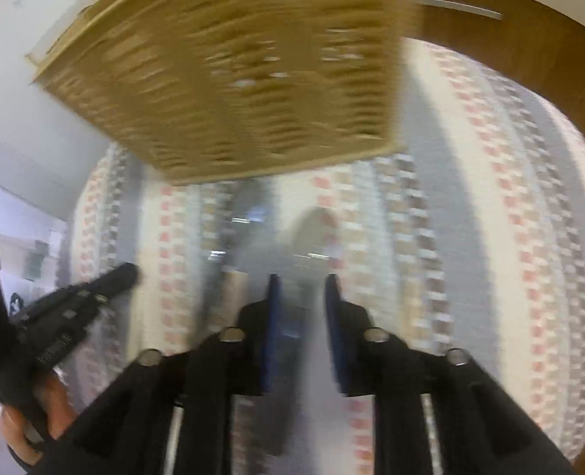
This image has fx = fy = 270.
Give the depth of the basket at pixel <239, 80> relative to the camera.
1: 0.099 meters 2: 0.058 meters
1

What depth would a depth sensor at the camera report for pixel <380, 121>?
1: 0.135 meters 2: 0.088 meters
1

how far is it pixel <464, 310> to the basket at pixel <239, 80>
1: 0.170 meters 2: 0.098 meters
1

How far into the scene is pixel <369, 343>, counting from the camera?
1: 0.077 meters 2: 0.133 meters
1

